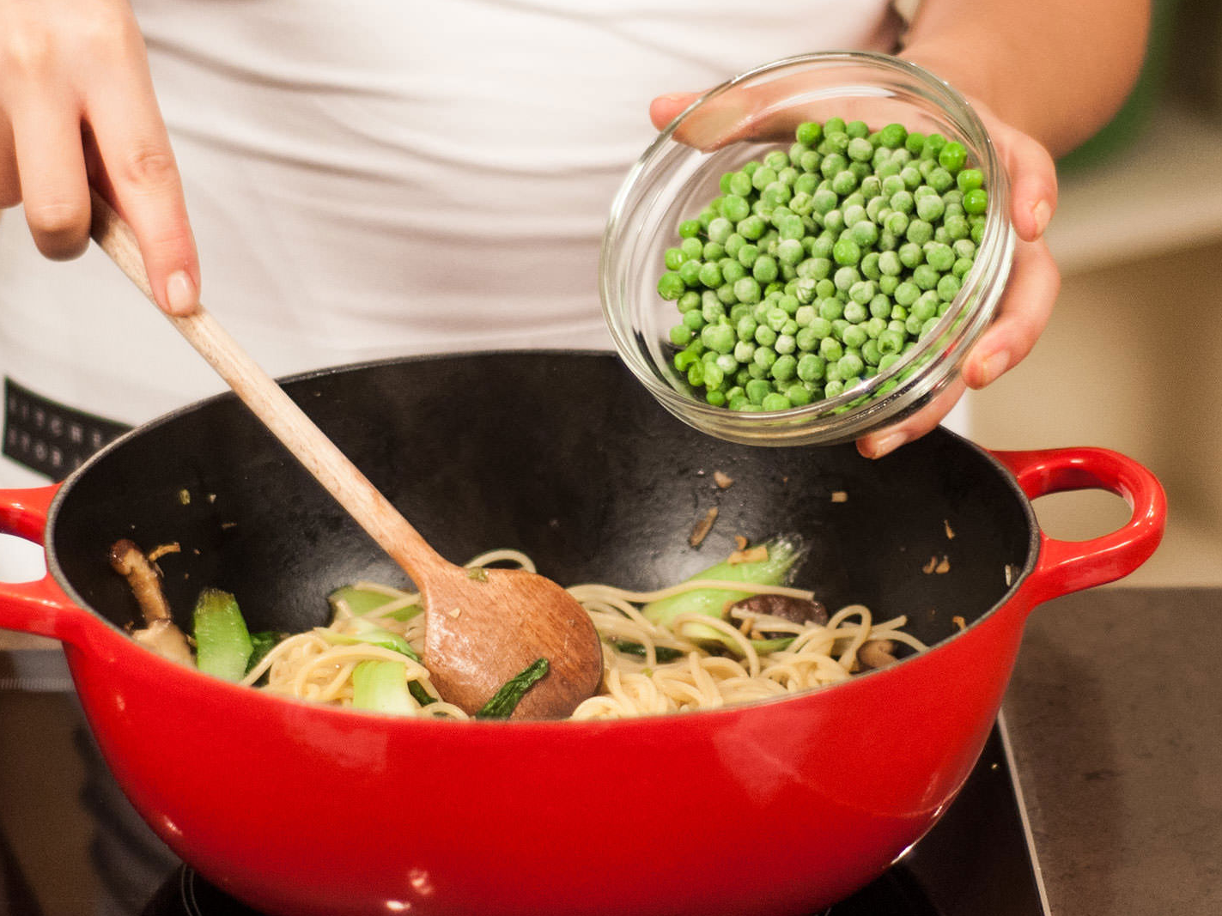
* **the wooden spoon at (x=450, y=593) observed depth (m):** 0.89
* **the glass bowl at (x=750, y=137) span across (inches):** 6
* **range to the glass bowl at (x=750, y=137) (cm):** 97
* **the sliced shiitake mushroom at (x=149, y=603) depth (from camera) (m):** 0.90
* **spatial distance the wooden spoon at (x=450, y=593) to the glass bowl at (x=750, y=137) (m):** 0.22
